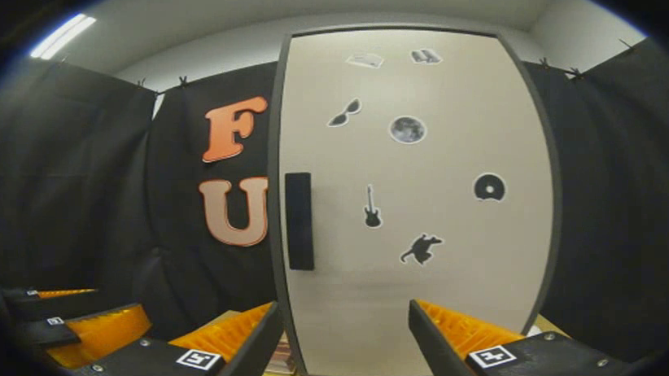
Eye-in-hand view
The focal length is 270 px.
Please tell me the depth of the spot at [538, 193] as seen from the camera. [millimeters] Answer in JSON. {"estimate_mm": 218}
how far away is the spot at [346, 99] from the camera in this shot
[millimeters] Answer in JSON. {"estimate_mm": 252}
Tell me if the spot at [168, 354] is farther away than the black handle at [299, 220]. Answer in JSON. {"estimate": false}
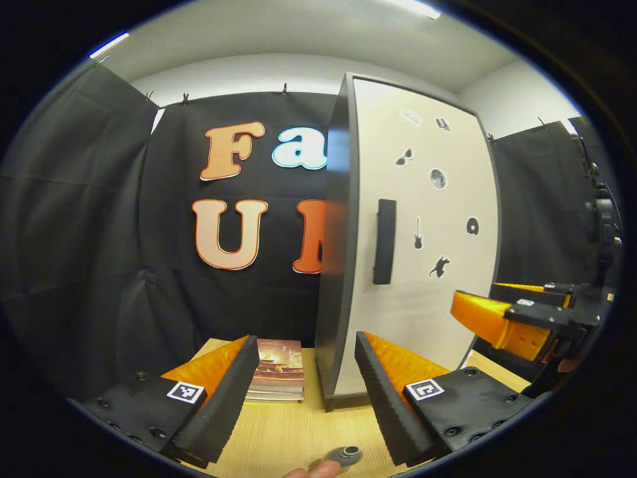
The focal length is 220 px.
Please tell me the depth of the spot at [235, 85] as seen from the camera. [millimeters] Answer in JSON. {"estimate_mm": 819}
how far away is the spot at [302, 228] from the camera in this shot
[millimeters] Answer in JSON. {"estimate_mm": 807}
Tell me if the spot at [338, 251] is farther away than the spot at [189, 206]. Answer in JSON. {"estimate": false}
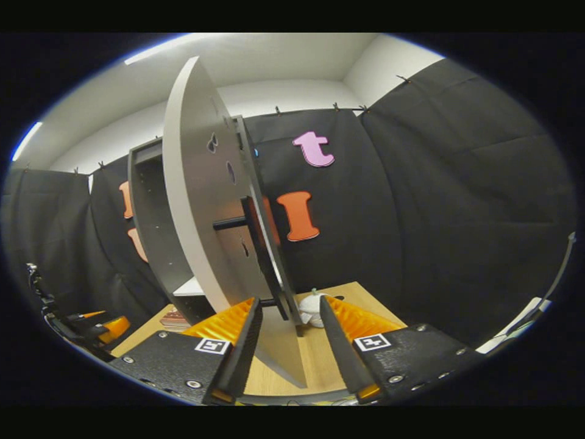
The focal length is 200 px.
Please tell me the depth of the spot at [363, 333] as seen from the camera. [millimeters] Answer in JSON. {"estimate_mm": 81}
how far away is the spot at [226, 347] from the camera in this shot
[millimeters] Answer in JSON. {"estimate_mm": 64}
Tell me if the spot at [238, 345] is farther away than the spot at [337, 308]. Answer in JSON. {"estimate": false}
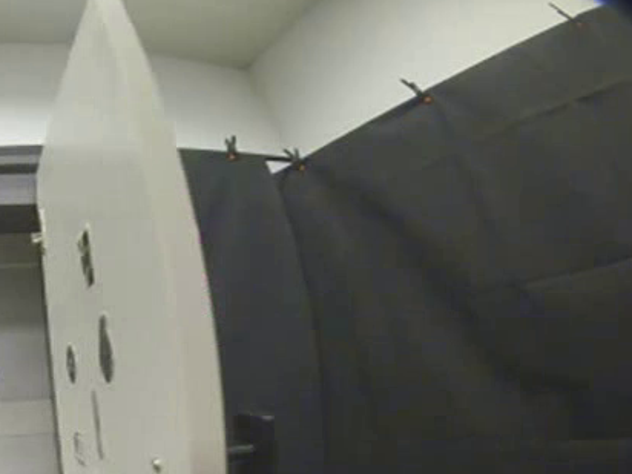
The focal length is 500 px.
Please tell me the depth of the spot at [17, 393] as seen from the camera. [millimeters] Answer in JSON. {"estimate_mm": 712}
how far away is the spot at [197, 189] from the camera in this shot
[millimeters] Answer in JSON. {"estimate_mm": 1176}
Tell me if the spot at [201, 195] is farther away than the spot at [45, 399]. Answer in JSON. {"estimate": true}
